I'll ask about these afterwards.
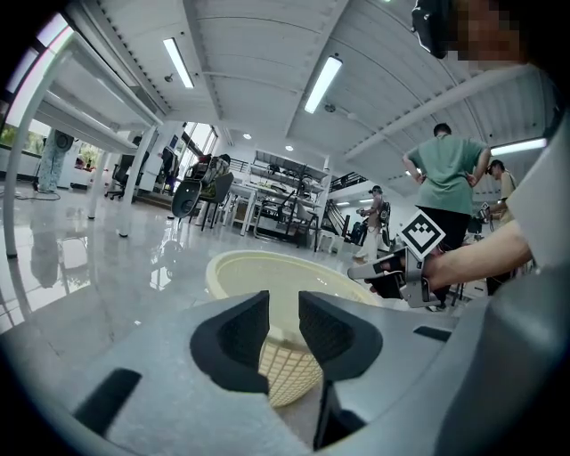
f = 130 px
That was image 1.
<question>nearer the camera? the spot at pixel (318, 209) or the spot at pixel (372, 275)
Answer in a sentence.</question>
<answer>Of the spot at pixel (318, 209) and the spot at pixel (372, 275), the shallower in depth is the spot at pixel (372, 275).</answer>
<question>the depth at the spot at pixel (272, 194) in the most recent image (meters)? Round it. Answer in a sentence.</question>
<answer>The z-distance from the camera to the spot at pixel (272, 194) in the most recent image is 3.1 meters.</answer>
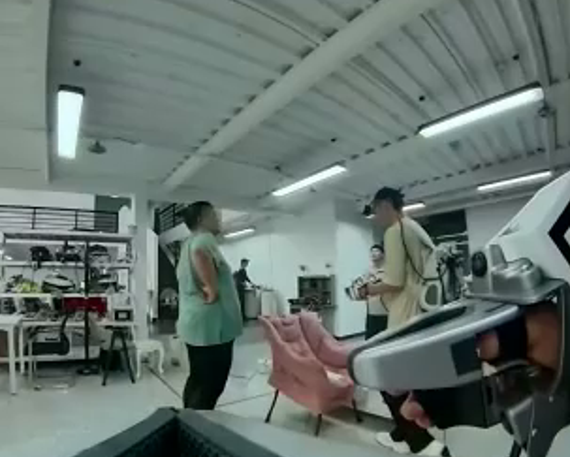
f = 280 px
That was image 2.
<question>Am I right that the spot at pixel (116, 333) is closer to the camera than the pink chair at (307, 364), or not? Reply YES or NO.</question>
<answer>NO</answer>
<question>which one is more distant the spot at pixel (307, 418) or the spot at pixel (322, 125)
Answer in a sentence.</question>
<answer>Between the spot at pixel (322, 125) and the spot at pixel (307, 418), the one that lies farther from the camera is the spot at pixel (322, 125).</answer>
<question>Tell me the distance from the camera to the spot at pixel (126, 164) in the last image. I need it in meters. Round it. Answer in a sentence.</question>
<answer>From where the picture was taken, the spot at pixel (126, 164) in the last image is about 3.6 meters away.</answer>
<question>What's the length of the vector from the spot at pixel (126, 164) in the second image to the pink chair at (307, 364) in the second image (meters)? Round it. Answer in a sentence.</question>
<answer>The spot at pixel (126, 164) in the second image and the pink chair at (307, 364) in the second image are 3.5 meters apart.</answer>
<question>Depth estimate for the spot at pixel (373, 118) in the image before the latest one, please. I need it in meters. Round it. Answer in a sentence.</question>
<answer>The scene depth at the spot at pixel (373, 118) in the image before the latest one is 2.0 meters.</answer>
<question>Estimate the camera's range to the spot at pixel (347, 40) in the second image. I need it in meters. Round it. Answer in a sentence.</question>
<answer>The camera sees the spot at pixel (347, 40) in the second image at a depth of 2.0 meters.</answer>
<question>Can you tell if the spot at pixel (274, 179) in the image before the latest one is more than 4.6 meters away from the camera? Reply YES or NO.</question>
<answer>NO</answer>
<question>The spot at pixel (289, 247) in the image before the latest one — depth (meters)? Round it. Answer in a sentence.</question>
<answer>The z-distance from the camera to the spot at pixel (289, 247) in the image before the latest one is 2.2 meters.</answer>
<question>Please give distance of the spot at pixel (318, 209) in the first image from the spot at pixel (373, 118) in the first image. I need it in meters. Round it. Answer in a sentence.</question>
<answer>The distance separating the spot at pixel (318, 209) in the first image and the spot at pixel (373, 118) in the first image is roughly 2.5 meters.</answer>
